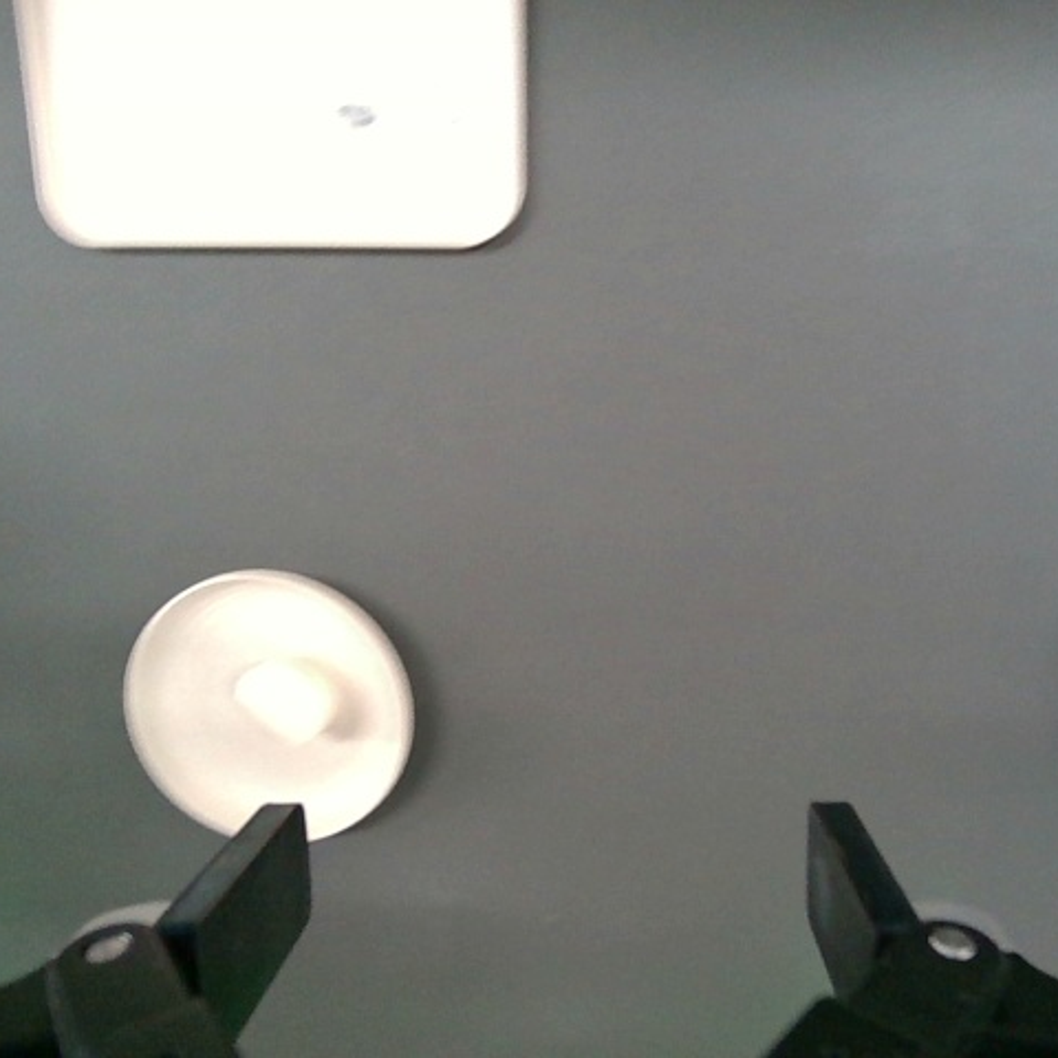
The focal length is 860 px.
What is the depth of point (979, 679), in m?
0.575
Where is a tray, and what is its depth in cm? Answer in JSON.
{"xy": [278, 122], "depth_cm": 52.7}
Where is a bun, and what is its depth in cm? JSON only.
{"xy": [285, 699], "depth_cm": 56.4}
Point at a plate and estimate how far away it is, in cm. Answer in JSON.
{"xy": [175, 761], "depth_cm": 60.1}
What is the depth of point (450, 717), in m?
0.600
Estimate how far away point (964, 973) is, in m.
0.099
